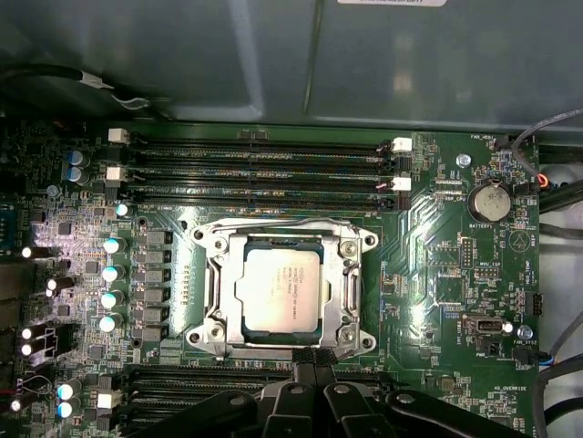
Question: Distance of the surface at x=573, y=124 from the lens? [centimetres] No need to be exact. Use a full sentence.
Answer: The surface at x=573, y=124 lies at roughly 19 cm from the camera.

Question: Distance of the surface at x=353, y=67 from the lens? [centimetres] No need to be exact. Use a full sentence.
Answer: The surface at x=353, y=67 lies at roughly 14 cm from the camera.

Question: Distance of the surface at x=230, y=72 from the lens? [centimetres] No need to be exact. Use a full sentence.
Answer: The surface at x=230, y=72 lies at roughly 15 cm from the camera.

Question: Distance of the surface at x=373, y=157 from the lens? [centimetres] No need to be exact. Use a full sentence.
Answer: The surface at x=373, y=157 lies at roughly 20 cm from the camera.

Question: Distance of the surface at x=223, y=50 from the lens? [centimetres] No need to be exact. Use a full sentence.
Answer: The surface at x=223, y=50 lies at roughly 13 cm from the camera.

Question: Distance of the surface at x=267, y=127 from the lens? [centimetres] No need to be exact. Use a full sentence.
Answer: The surface at x=267, y=127 lies at roughly 20 cm from the camera.

